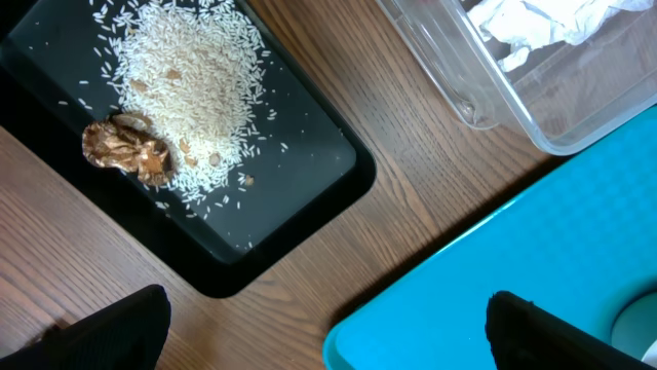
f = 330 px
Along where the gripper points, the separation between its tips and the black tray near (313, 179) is 19.7 centimetres.
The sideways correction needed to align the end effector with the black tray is 1.5 centimetres to the left.
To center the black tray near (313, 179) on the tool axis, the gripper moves 1.5 centimetres to the left and 5.2 centimetres down.
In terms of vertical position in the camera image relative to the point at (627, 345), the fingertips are further up.
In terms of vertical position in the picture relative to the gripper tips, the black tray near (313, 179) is further up.
